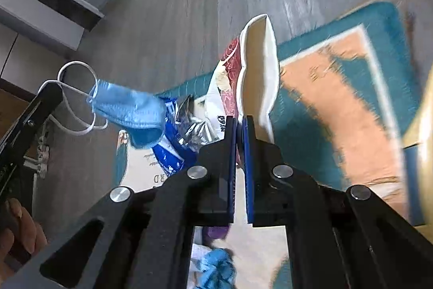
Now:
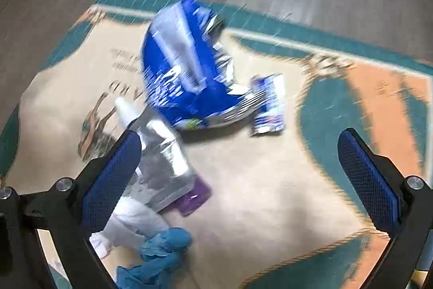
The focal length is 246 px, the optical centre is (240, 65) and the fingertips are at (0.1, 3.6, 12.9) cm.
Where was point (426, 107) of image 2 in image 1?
[364, 61]
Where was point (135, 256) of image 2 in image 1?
[195, 275]
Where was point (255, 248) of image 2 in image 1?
[272, 245]
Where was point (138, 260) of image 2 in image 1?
[197, 276]
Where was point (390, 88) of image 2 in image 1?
[322, 67]
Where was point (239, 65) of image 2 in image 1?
[215, 120]
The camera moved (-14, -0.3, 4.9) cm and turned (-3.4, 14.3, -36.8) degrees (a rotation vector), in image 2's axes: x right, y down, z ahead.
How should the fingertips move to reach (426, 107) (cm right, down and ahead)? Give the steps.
Match in image 1: (364, 61)
Lens distortion: too large to triangulate
Depth by eye ≈ 19.7 cm
Right of the camera ≈ 19.2 cm
Down from the camera ≈ 4.3 cm
From the fingertips = (right, down, depth) - fingertips = (19.2, 4.3, 19.7) - (0.1, 3.6, 12.9) = (19.1, 0.7, 6.8) cm
Between the fingers? no
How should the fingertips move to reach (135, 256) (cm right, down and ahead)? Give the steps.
Match in image 1: (195, 275)
Lens distortion: too large to triangulate
Depth by eye ≈ 14.5 cm
Right of the camera ≈ -8.8 cm
Down from the camera ≈ 16.0 cm
From the fingertips = (right, down, depth) - fingertips = (-8.8, 16.0, 14.5) - (0.1, 3.6, 12.9) = (-8.9, 12.4, 1.6) cm
Between the fingers? no
